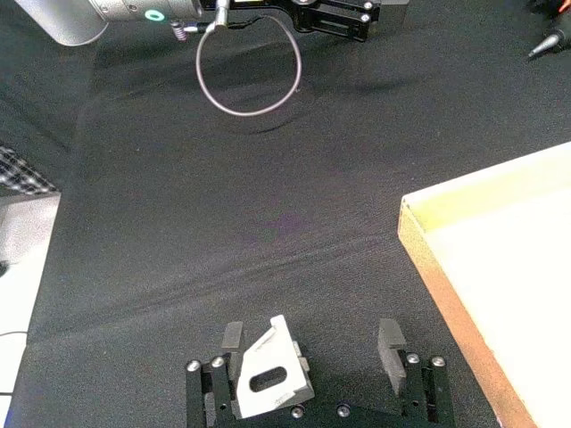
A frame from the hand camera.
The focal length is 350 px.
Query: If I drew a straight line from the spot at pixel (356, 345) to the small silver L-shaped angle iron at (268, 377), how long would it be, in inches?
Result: approximately 2.1 in
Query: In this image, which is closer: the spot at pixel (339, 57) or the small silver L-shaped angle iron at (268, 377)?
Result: the small silver L-shaped angle iron at (268, 377)
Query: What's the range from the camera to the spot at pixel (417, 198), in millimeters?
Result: approximately 203 mm
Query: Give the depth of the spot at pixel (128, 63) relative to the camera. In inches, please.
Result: approximately 17.1 in
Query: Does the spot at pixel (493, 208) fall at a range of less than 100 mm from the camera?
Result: no
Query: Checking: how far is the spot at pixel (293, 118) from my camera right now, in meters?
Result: approximately 0.322 m
